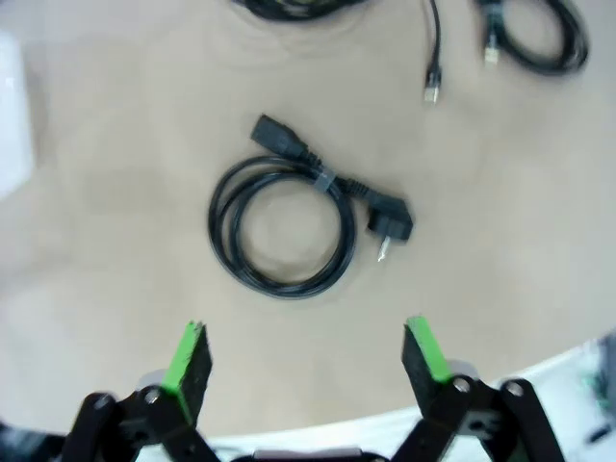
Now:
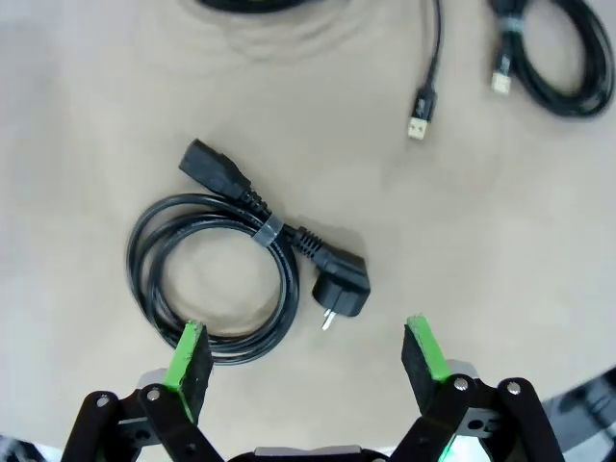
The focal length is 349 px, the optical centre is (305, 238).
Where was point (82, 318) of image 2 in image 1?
[162, 279]
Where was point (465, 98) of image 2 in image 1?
[465, 70]
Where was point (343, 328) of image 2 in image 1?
[392, 268]
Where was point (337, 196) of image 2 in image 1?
[376, 153]
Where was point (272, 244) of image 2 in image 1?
[329, 190]
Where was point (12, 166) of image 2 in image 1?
[101, 151]
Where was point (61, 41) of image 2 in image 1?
[143, 49]
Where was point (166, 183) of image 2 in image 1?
[240, 151]
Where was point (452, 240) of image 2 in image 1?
[474, 184]
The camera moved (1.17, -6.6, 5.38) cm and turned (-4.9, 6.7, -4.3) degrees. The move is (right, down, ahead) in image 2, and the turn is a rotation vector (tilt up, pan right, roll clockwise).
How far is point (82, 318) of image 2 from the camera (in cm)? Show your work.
Match in image 1: (162, 279)
Lens distortion: too large to triangulate
Depth ≈ 24.7 cm
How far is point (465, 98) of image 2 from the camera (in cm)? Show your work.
Match in image 1: (465, 70)
Lens distortion: too large to triangulate
Depth ≈ 21.7 cm
